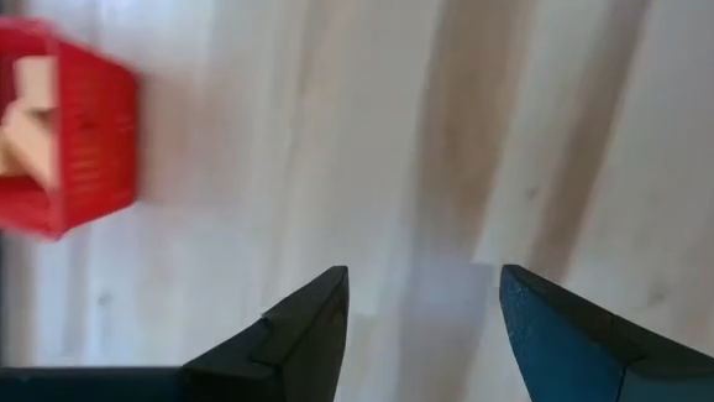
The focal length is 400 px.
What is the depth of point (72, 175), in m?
0.218
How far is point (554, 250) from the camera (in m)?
0.189
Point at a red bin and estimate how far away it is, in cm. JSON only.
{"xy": [95, 115], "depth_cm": 22.7}
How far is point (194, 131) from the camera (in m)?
0.244
